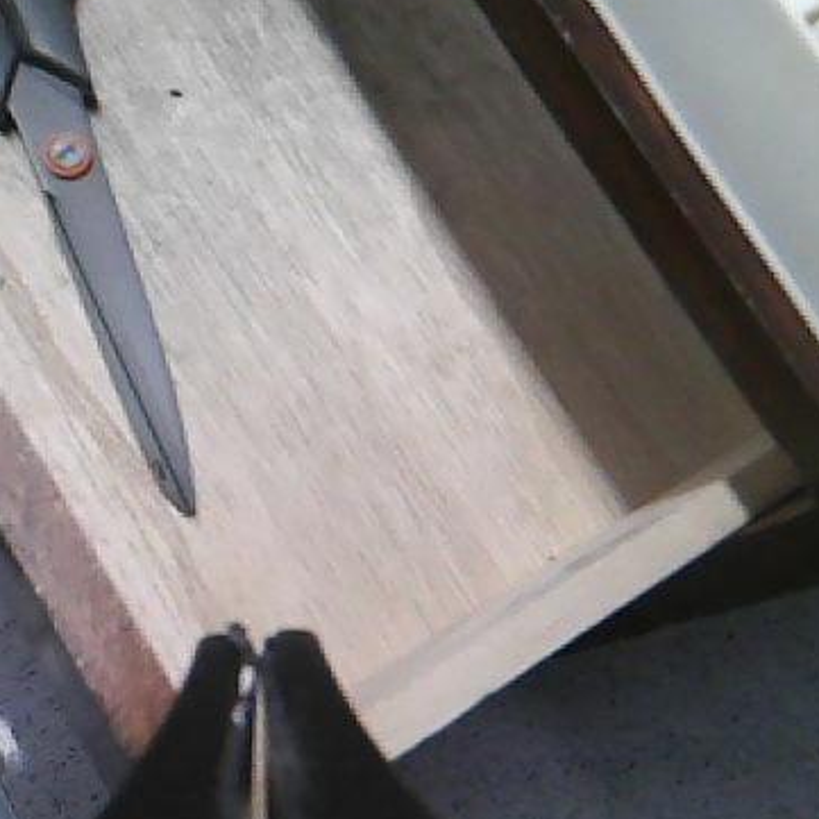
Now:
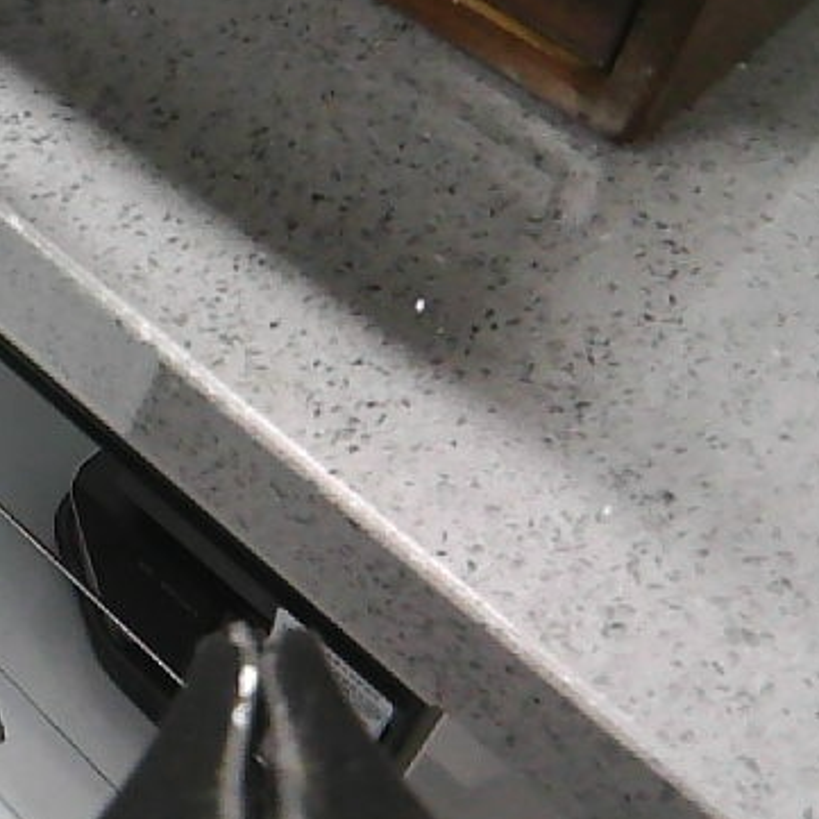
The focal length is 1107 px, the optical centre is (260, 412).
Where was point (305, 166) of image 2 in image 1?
hidden
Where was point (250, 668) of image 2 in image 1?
on the gripper
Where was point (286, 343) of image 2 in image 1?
out of view
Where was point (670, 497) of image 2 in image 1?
out of view
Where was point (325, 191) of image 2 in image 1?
hidden
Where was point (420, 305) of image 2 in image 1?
hidden
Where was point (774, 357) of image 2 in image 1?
out of view
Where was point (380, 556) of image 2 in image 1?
out of view
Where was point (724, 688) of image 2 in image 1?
out of view
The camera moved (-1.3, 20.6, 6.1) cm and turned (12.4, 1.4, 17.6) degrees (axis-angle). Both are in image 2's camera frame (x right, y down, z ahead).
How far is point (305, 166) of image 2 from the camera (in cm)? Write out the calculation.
Match in image 1: hidden, so can't triangulate
Depth ≈ 25.4 cm
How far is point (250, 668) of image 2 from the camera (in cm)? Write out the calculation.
Match in image 1: it moves with the camera, so can't triangulate
Depth ≈ 10.4 cm
